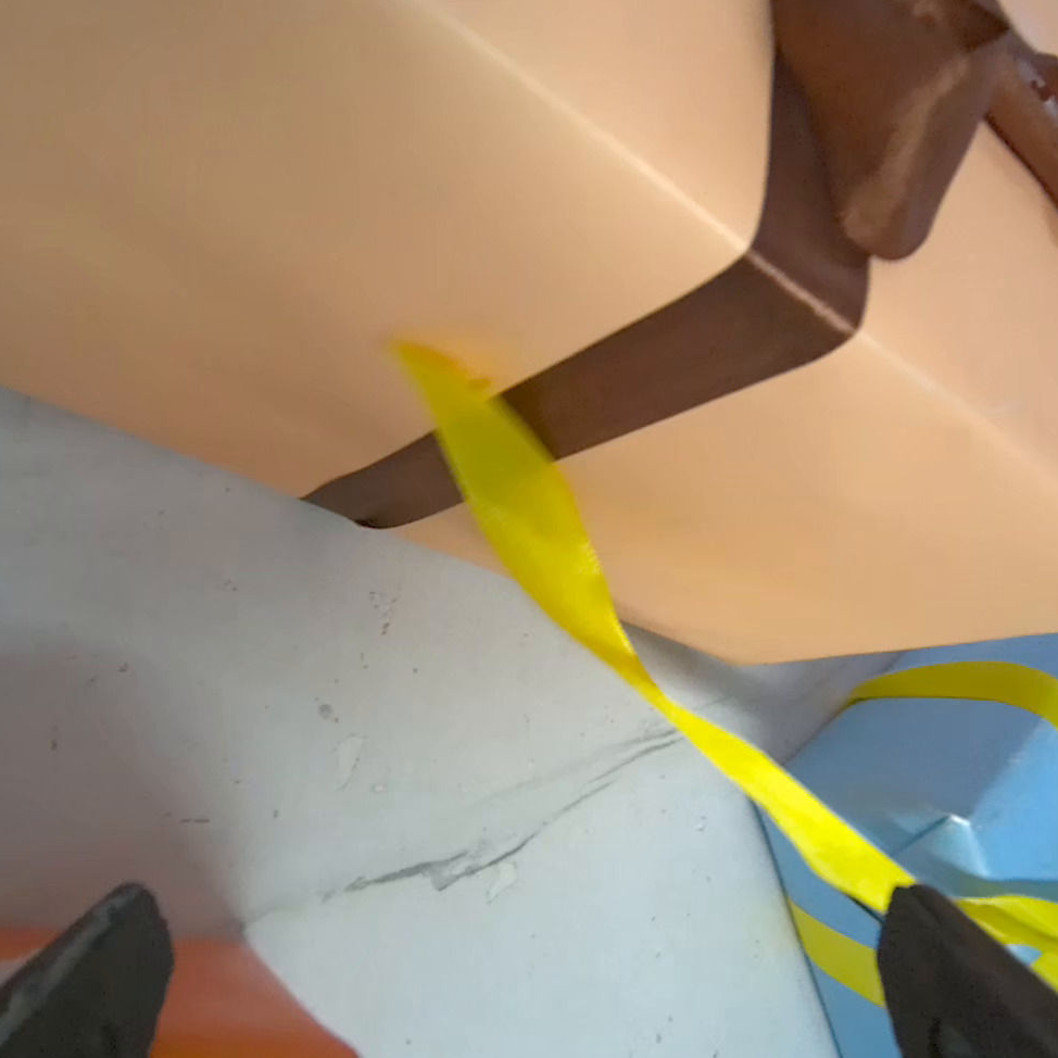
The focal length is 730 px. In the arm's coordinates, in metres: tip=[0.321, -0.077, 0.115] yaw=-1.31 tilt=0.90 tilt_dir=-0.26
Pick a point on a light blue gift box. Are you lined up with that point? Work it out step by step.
Light blue gift box: pixel (954, 778)
Where the gripper would land if lowered straight down: (313, 840)
Error right in the image ≈ 0.171 m
Error up in the image ≈ 0.011 m
Image right, in the arm's axes = (cos(yaw), sin(yaw)) = (cos(-1.31), sin(-1.31)) = (0.258, -0.966)
Image up, in the arm's axes = (-sin(yaw), cos(yaw)) = (0.966, 0.258)
Move = error right · image right + error up · image up = 0.171 · (0.258, -0.966) + 0.011 · (0.966, 0.258) = (0.055, -0.162) m
New position = tip + move = (0.321, -0.077) + (0.055, -0.162) = (0.376, -0.239) m
Length of the move = √(0.055² + (-0.162)²) = 0.171 m
Lined up (within 0.02 m)? 0.171 ≥ 0.02, so no
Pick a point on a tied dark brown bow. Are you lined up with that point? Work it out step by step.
Tied dark brown bow: pixel (910, 63)
Where the gripper would land if lowered straight down: (313, 840)
Error right in the image ≈ 0.021 m
Error up in the image ≈ 0.097 m
Image right, in the arm's axes = (cos(yaw), sin(yaw)) = (cos(-1.31), sin(-1.31)) = (0.258, -0.966)
Image up, in the arm's axes = (-sin(yaw), cos(yaw)) = (0.966, 0.258)
Move = error right · image right + error up · image up = 0.021 · (0.258, -0.966) + 0.097 · (0.966, 0.258) = (0.099, 0.005) m
New position = tip + move = (0.321, -0.077) + (0.099, 0.005) = (0.420, -0.072) m
Length of the move = √(0.099² + 0.005²) = 0.099 m
Lined up (within 0.02 m)? 0.099 ≥ 0.02, so no
